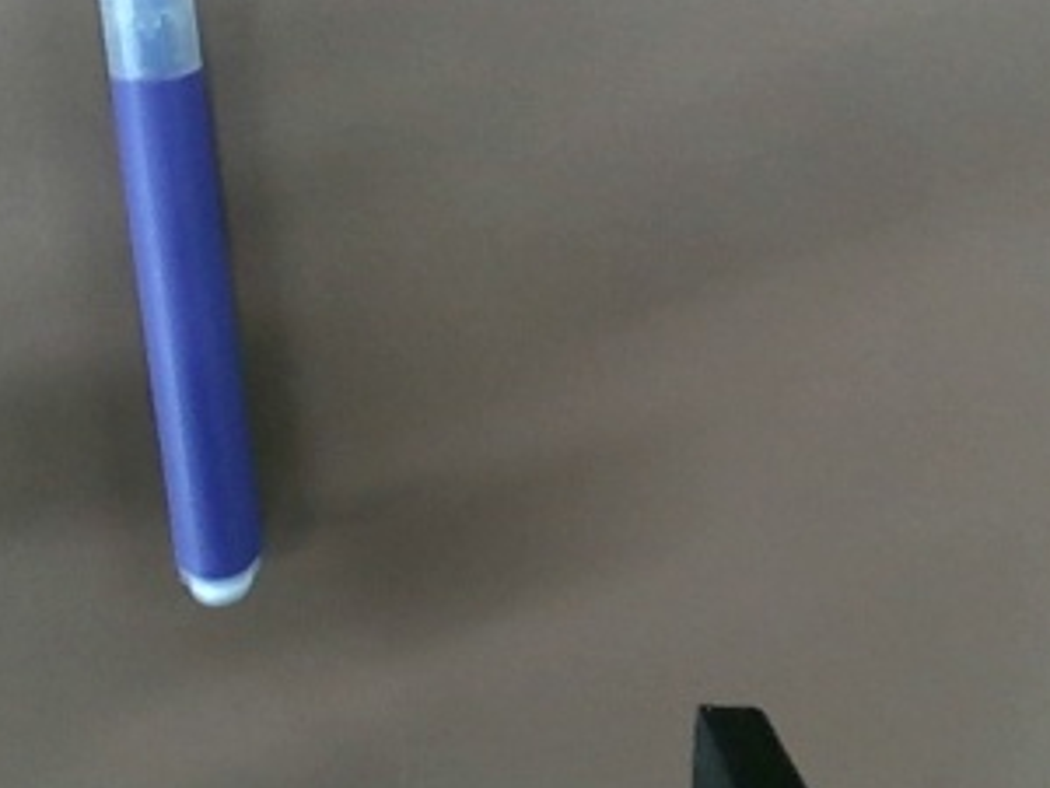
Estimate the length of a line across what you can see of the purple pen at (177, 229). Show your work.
Physical size ≈ 1.6 cm
Edge pixels: (130, 236), (223, 223)
Size in pixels = sqrt((223 - 130)^2 + (236 - 223)^2) = 94 px
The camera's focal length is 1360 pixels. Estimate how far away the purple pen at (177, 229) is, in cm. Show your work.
Depth = focal length * physical size / size in pixels = 1360 * 1.6 / 94 = 23.1 cm
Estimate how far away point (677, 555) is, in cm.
26.8
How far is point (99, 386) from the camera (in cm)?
24.3
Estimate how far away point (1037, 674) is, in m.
0.289
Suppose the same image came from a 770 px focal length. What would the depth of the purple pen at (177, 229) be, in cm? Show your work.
Depth = focal length * physical size / size in pixels = 770 * 1.6 / 94 = 13.1 cm
